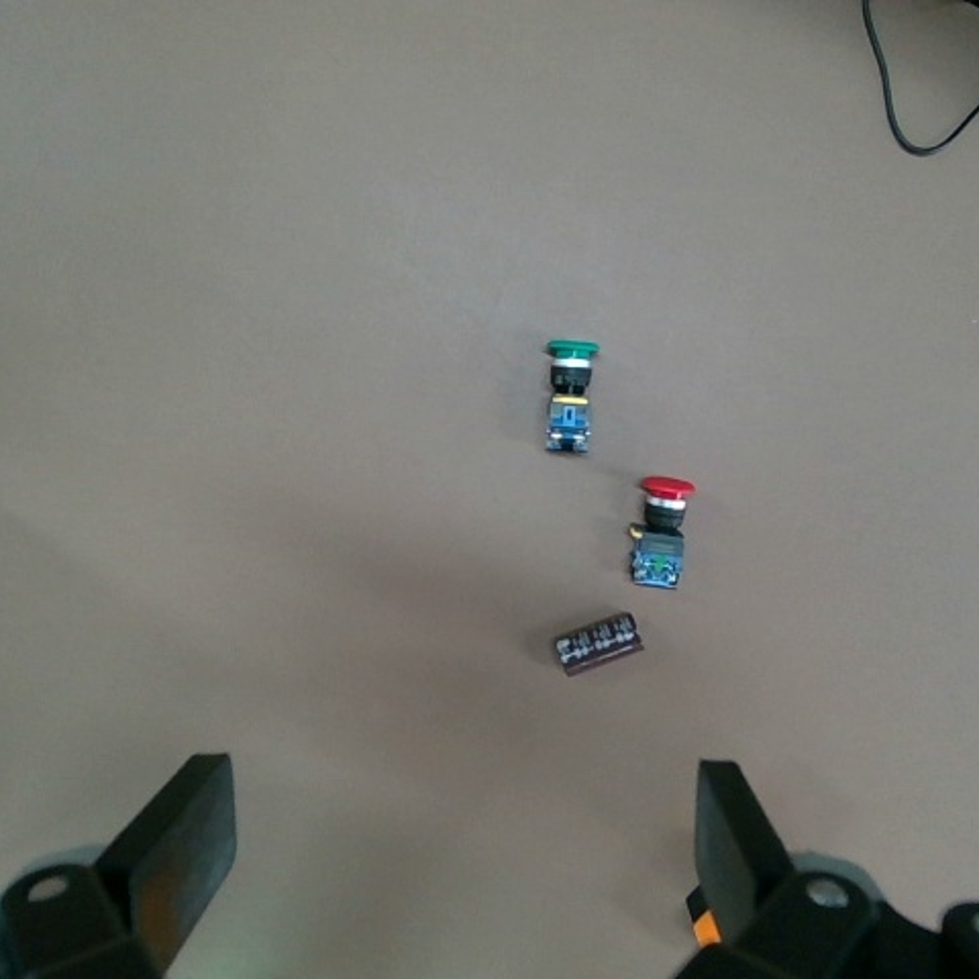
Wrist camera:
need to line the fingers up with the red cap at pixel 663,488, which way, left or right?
Right

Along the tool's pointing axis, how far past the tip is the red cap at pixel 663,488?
405 millimeters

